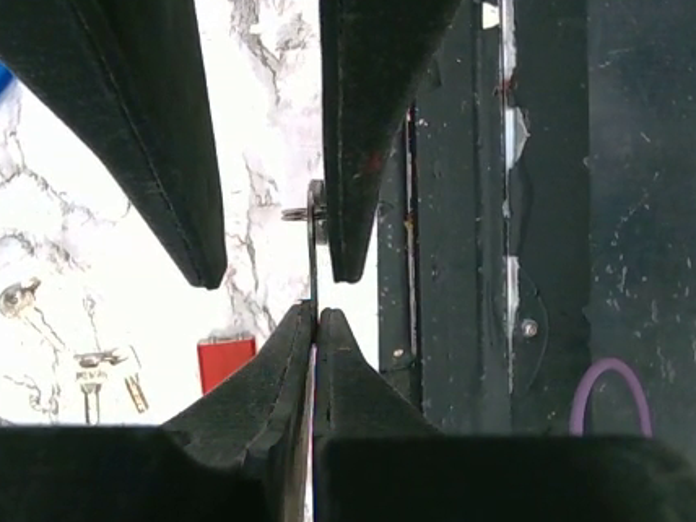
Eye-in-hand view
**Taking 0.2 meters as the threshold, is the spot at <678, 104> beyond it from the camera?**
Yes

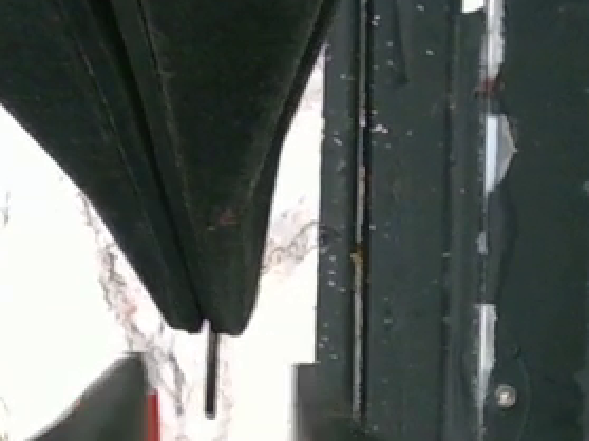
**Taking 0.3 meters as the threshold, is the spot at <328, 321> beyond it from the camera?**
Yes

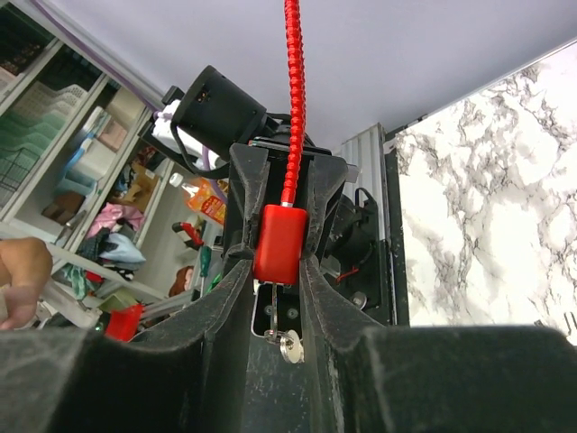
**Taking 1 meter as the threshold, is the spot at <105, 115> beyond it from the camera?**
Yes

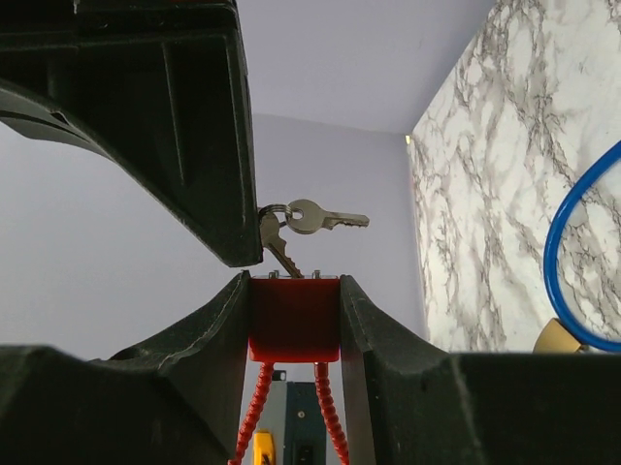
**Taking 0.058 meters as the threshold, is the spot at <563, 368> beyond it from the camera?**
No

